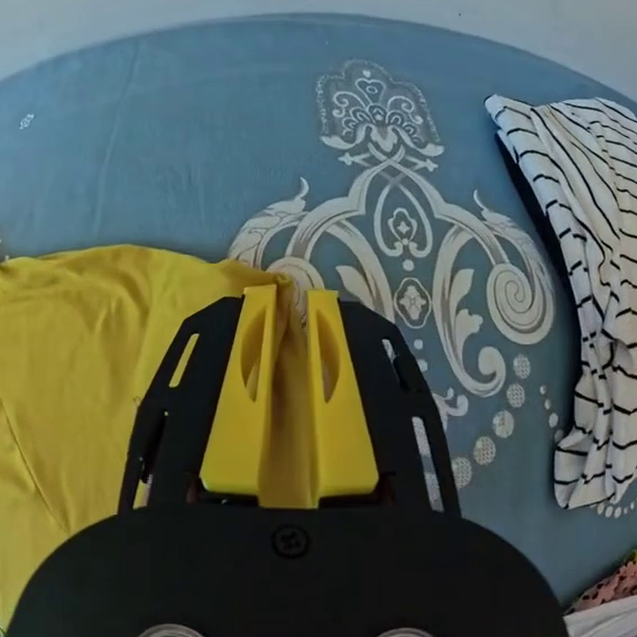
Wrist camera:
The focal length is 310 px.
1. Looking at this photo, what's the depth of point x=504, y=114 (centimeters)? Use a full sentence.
Point x=504, y=114 sits 21.3 cm from the camera.
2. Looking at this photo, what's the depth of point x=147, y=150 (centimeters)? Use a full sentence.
Point x=147, y=150 sits 22.1 cm from the camera.
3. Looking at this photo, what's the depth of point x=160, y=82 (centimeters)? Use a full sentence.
Point x=160, y=82 sits 23.6 cm from the camera.
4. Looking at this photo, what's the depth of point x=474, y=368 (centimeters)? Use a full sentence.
Point x=474, y=368 sits 20.5 cm from the camera.
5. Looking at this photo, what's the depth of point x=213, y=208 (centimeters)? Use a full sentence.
Point x=213, y=208 sits 21.5 cm from the camera.
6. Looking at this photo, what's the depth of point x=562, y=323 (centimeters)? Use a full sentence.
Point x=562, y=323 sits 21.4 cm from the camera.
